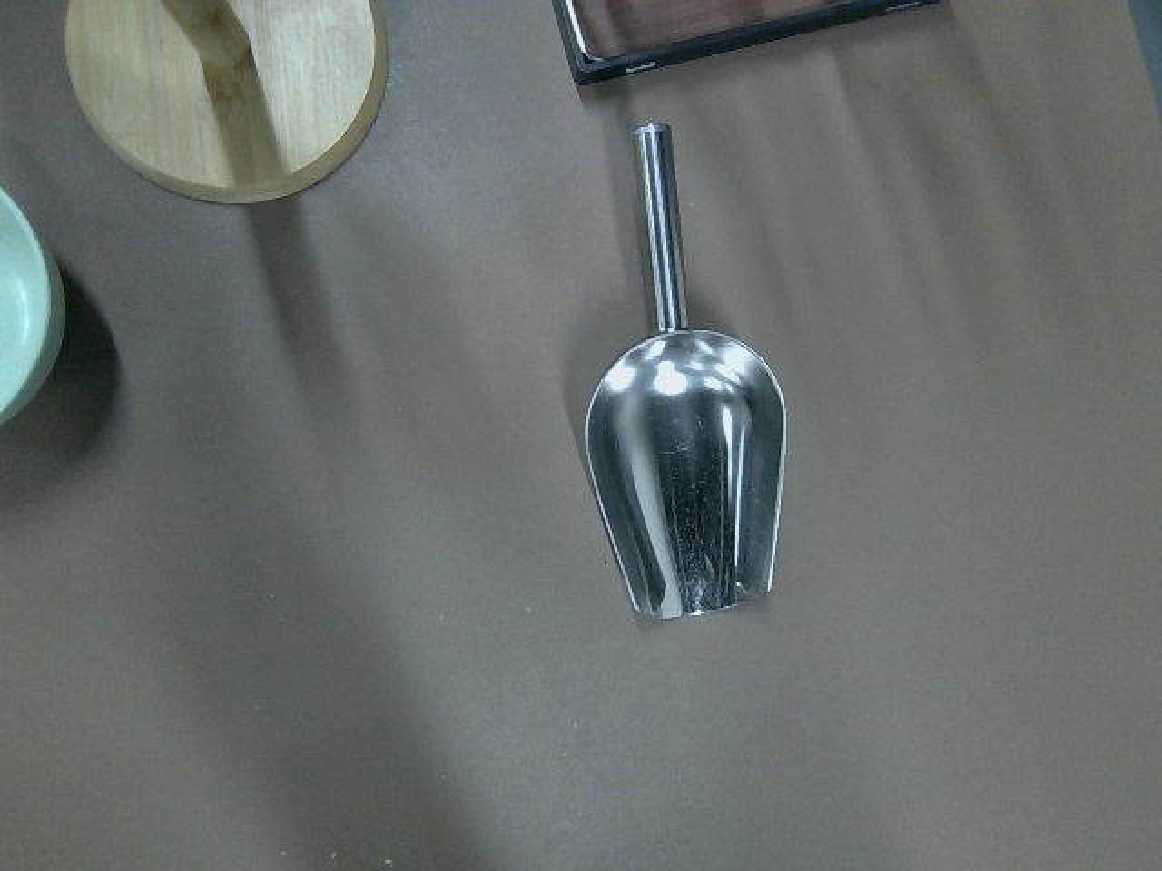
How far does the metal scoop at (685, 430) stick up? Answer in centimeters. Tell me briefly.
It's 5.4 cm tall.
